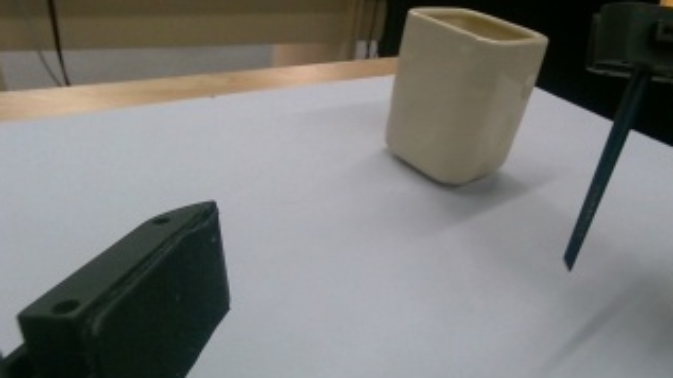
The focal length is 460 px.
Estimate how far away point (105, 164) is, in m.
0.28
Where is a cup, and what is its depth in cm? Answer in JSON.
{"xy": [470, 56], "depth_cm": 28.6}
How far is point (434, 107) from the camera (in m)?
0.32
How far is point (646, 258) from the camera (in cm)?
31.8
